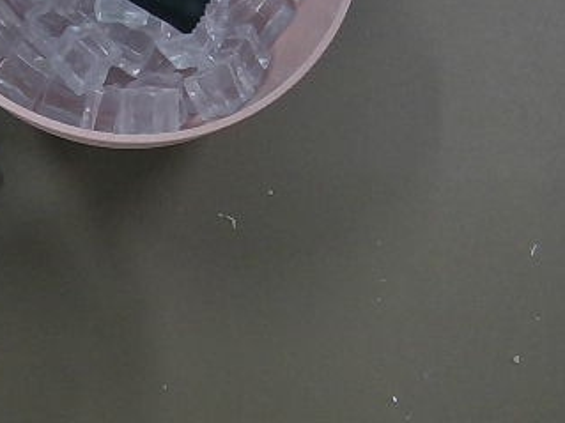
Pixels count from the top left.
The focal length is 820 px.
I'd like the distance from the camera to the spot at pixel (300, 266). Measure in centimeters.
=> 43.0 cm
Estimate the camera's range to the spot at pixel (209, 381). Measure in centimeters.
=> 40.8 cm
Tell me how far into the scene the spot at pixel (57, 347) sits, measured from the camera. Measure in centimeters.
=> 39.2 cm
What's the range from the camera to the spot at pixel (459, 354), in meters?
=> 0.442 m
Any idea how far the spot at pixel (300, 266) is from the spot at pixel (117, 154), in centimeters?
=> 11.0 cm
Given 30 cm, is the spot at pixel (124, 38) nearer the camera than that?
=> no
